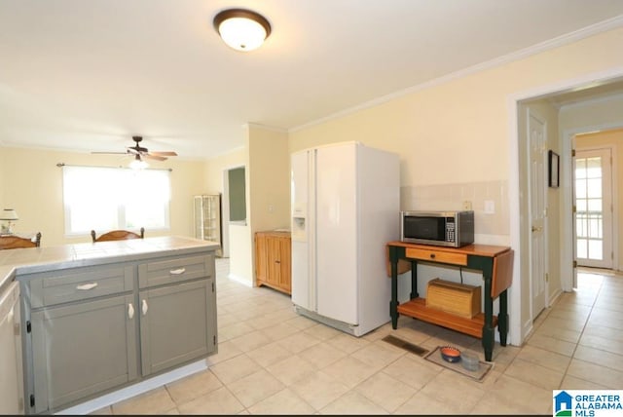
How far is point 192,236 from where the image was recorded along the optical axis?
718 centimetres

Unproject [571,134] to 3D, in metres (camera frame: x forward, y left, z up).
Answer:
(3.63, -3.30, 0.93)

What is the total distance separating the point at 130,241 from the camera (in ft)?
8.21

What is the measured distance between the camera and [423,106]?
2.98 meters

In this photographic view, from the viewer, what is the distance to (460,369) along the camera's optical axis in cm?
205

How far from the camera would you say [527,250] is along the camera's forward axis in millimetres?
2562

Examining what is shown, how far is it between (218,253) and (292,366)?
17.0 feet

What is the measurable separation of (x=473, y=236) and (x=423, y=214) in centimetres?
52

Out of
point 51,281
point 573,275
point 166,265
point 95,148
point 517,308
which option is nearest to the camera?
point 51,281

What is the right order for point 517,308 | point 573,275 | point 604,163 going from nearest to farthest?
point 517,308 < point 573,275 < point 604,163

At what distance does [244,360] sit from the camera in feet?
7.41

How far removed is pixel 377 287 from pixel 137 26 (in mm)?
2819

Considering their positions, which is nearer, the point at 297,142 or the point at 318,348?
the point at 318,348

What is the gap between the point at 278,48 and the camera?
2.24m

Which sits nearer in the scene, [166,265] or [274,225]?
[166,265]

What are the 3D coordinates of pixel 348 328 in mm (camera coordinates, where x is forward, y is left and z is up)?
(2678, -341, -1124)

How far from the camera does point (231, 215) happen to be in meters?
6.75

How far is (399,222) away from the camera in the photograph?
299 cm

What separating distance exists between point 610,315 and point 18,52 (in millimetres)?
5868

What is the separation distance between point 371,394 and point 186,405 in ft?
3.77

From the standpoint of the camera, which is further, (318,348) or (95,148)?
(95,148)

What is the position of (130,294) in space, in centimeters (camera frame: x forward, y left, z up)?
(181, 114, -55)

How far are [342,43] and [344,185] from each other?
1.14m
